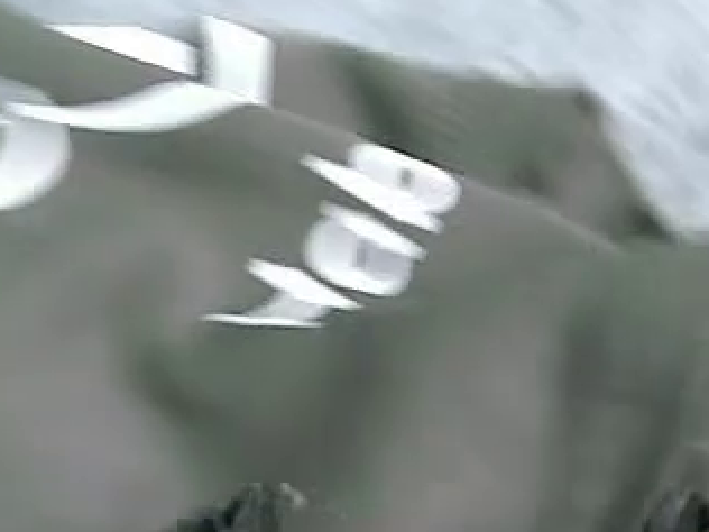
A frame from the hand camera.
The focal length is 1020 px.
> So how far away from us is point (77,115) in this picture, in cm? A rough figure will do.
The estimated depth of point (77,115) from the camera is 21 centimetres.
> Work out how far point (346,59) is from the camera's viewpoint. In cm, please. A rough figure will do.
Along the camera's viewing axis, point (346,59) is 22 centimetres out.
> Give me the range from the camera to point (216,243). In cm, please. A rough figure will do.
The picture puts point (216,243) at a depth of 20 centimetres.
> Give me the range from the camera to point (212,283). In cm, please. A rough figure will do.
Point (212,283) has a depth from the camera of 20 centimetres.
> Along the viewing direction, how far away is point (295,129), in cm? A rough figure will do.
Measured from the camera, point (295,129) is 21 centimetres away.
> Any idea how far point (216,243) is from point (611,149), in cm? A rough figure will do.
From point (216,243) to point (611,149) it is 8 centimetres.
